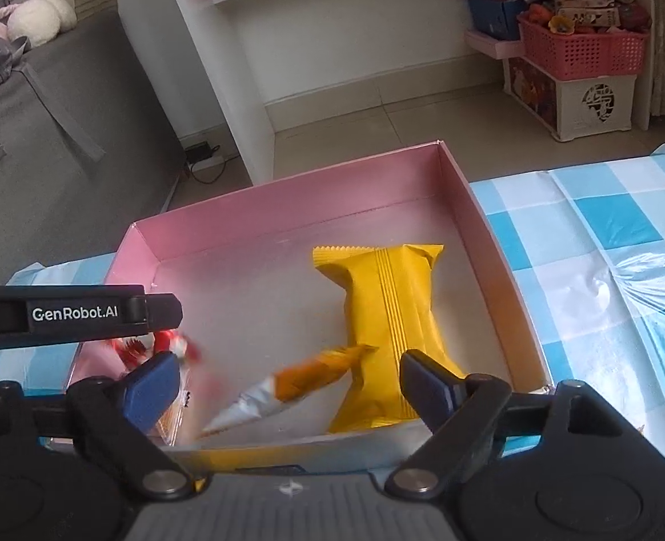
[request] Tell me: the tablecloth at x=636, y=298 or the surface at x=107, y=145, which is nearer the camera?
a: the tablecloth at x=636, y=298 b: the surface at x=107, y=145
[reply] a
[request] Tell me: the yellow packet at x=387, y=321 or the surface at x=457, y=323, which is nearer the camera?
a: the surface at x=457, y=323 b: the yellow packet at x=387, y=321
[reply] b
[request] Tell me: the surface at x=497, y=213 or the surface at x=316, y=353, which is nearer the camera?
a: the surface at x=497, y=213 b: the surface at x=316, y=353
[reply] b
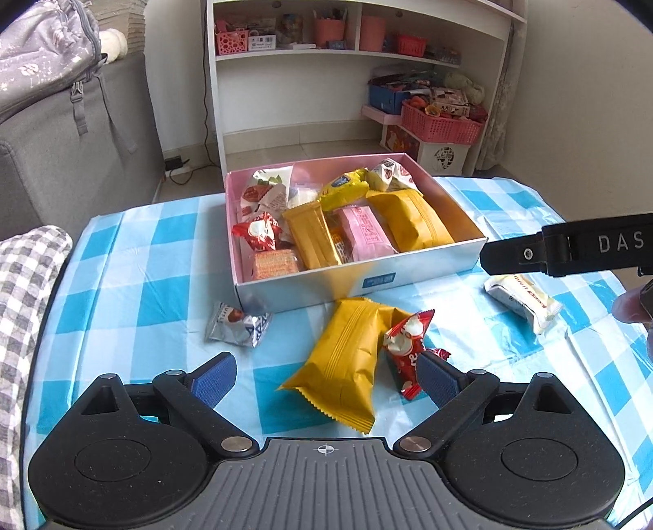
[request] Tell me: the surface at x=207, y=383 or the surface at x=469, y=344, which is nearer the camera?
a: the surface at x=469, y=344 b: the surface at x=207, y=383
[reply] b
[request] Tell me: the surface at x=468, y=352 or the surface at x=336, y=73, which is nearer the camera?
a: the surface at x=468, y=352 b: the surface at x=336, y=73
[reply] a
[request] Tell me: the surface at x=174, y=517 or the surface at x=174, y=98, which is nearer the camera?
a: the surface at x=174, y=98 b: the surface at x=174, y=517
[reply] b
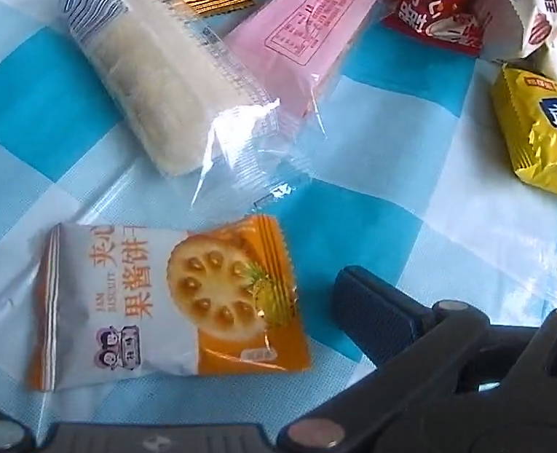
[request] Tell me: the surface at x=386, y=298 or the orange biscuit packet at x=167, y=306, which is nearer the camera?
a: the orange biscuit packet at x=167, y=306 b: the surface at x=386, y=298
[reply] b
[request] Tell me: the surface at x=87, y=303 or the surface at x=70, y=1, which is nearer the camera?
a: the surface at x=87, y=303 b: the surface at x=70, y=1
[reply] a
[request] Tell me: the surface at x=449, y=285 or the surface at x=164, y=260, which is nearer the camera?
a: the surface at x=164, y=260 b: the surface at x=449, y=285
[reply] a
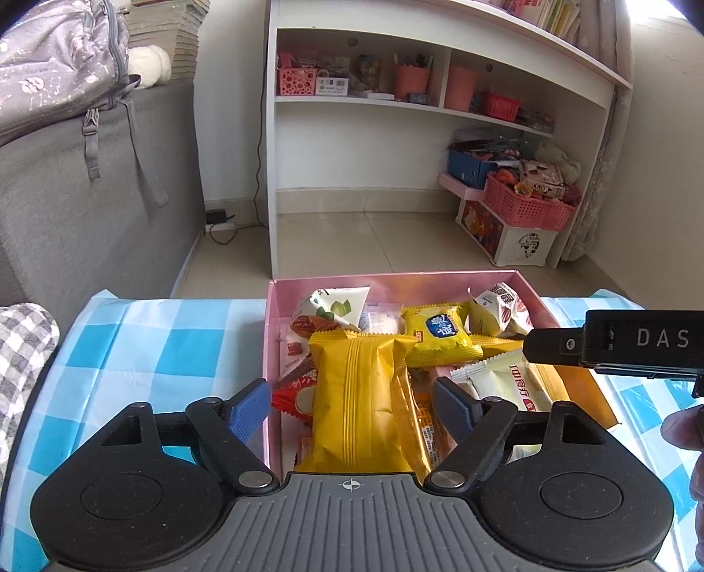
[request] Tell me: the pink basket at x=528, y=203 or the grey sofa at x=88, y=211, which is nearer the camera?
a: the grey sofa b: the pink basket
[reply] a
[request] Tell me: the long yellow packet at x=357, y=392 or the pink box at x=274, y=335, which is nearer the camera?
a: the long yellow packet b: the pink box
[reply] a
[request] Tell me: the surface at x=627, y=215 or the surface at x=465, y=474, which is nearer the camera?
a: the surface at x=627, y=215 b: the surface at x=465, y=474
[reply] b
